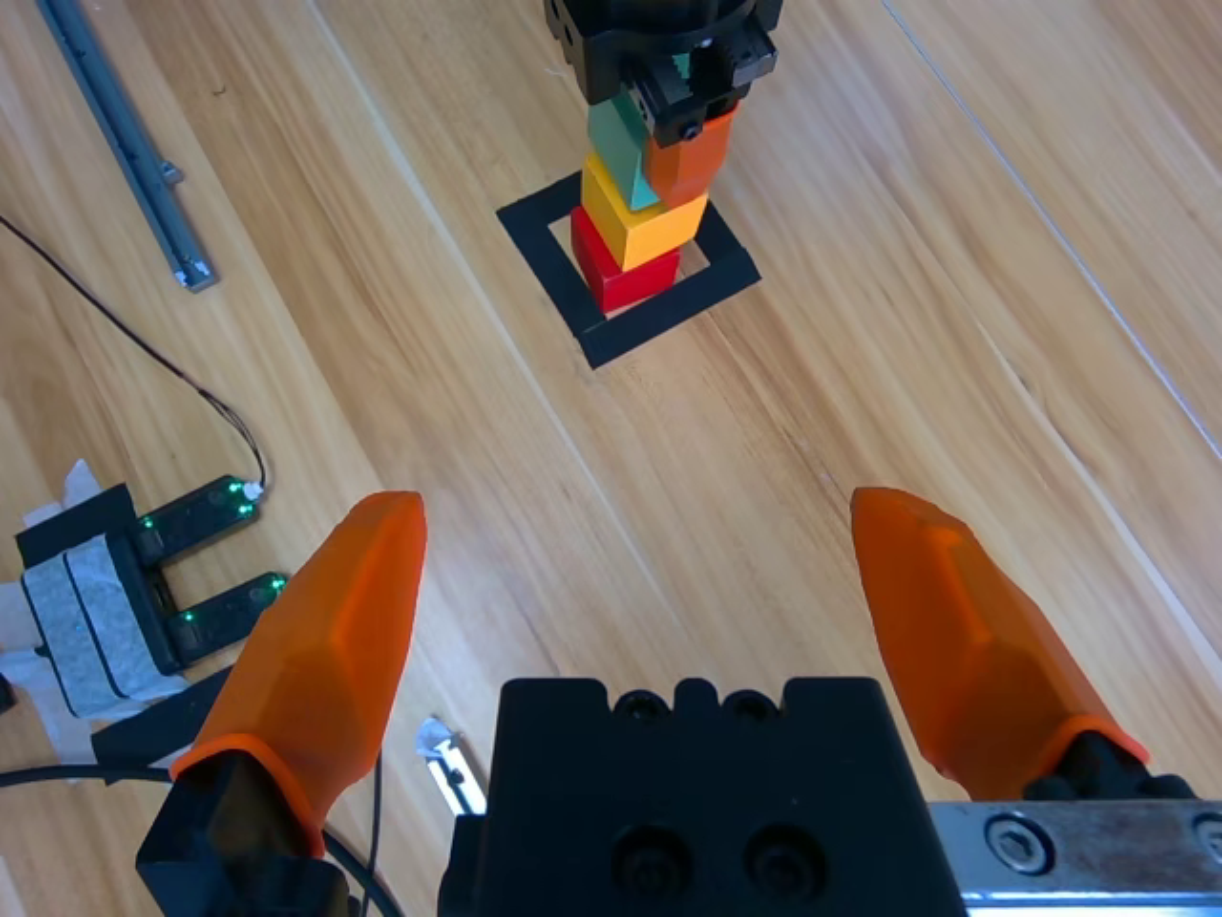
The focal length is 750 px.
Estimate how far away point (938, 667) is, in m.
0.112
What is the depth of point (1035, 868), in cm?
7.2
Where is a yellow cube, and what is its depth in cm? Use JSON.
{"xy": [638, 237], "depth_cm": 31.9}
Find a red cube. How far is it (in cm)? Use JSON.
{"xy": [617, 287], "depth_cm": 36.4}
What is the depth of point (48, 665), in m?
0.343
